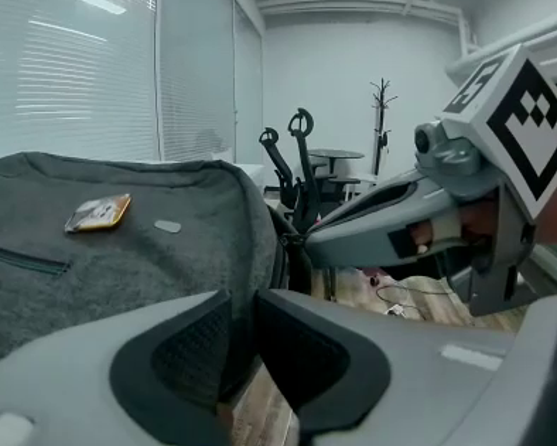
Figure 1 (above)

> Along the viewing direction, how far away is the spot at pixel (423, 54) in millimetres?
Approx. 2228 mm
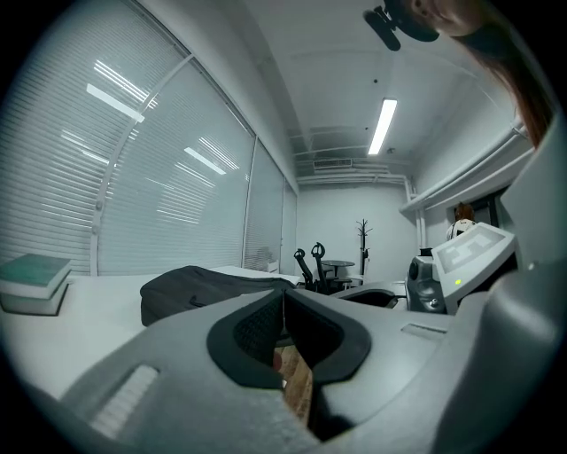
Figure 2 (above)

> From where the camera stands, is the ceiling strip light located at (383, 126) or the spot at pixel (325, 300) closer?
The spot at pixel (325, 300)
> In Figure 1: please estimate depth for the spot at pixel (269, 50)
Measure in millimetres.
Approx. 2419 mm
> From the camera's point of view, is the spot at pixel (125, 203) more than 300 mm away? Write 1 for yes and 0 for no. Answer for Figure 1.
0
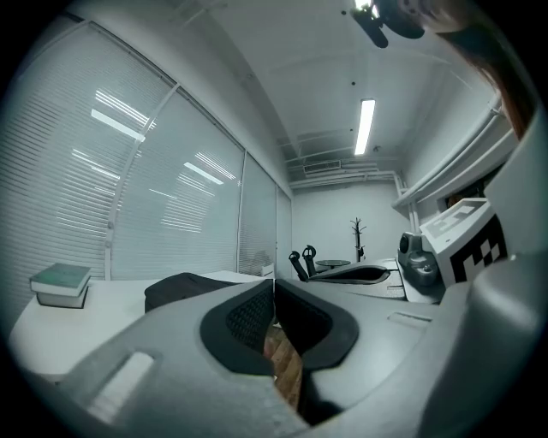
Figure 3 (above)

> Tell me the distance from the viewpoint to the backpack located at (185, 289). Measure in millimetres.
Approx. 394 mm
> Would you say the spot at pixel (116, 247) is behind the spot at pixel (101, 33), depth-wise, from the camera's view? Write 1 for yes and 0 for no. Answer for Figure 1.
0
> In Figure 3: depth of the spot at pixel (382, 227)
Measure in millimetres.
Approx. 2630 mm
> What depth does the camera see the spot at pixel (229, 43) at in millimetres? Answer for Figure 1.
Approx. 1458 mm
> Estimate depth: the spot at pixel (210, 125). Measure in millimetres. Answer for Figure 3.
Approx. 1094 mm
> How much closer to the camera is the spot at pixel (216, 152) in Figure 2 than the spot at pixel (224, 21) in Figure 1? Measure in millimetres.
352 mm
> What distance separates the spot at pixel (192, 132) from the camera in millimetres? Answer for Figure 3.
Approx. 903 mm
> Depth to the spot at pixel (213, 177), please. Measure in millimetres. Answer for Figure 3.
Approx. 1138 mm
